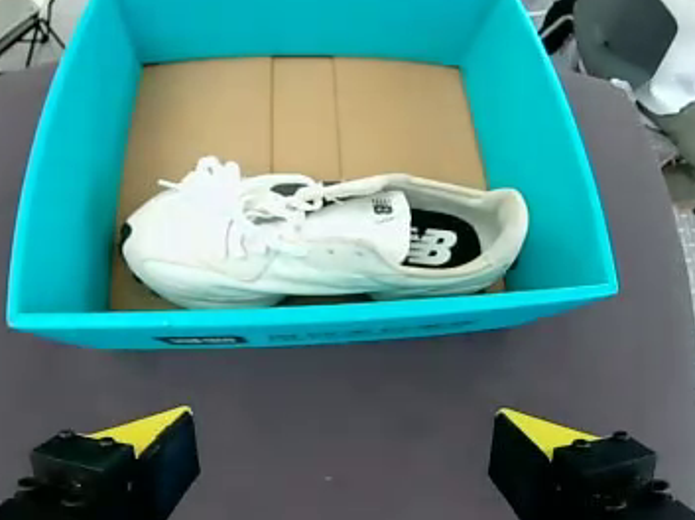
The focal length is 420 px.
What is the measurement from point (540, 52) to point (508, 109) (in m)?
0.068

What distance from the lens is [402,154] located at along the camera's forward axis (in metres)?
0.387

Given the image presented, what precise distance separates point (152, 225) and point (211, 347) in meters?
0.108

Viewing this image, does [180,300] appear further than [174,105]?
No

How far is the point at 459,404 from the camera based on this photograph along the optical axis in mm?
334

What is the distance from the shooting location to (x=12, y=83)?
357 mm

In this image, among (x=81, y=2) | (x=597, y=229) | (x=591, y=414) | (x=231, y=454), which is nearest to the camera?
(x=597, y=229)

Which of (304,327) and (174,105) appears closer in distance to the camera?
(304,327)

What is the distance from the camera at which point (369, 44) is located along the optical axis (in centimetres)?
39.2

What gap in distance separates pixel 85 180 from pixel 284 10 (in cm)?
23.3

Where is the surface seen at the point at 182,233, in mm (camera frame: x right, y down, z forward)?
(-111, -18, 264)

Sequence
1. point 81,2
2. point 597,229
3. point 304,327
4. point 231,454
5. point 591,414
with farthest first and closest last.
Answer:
1. point 81,2
2. point 591,414
3. point 231,454
4. point 597,229
5. point 304,327

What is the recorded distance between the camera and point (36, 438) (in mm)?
268

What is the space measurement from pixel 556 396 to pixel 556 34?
142.5 cm

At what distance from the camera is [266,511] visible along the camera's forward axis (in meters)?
0.287

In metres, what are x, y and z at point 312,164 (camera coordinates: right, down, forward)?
(-0.032, -0.087, 0.370)

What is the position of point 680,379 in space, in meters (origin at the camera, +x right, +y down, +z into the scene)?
(0.412, 0.145, 0.375)

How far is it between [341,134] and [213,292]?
0.656ft

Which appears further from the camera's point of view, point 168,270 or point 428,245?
point 428,245

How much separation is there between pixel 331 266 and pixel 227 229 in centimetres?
7.2

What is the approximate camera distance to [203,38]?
355 millimetres

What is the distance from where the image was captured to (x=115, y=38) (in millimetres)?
290

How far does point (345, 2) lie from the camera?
0.334m
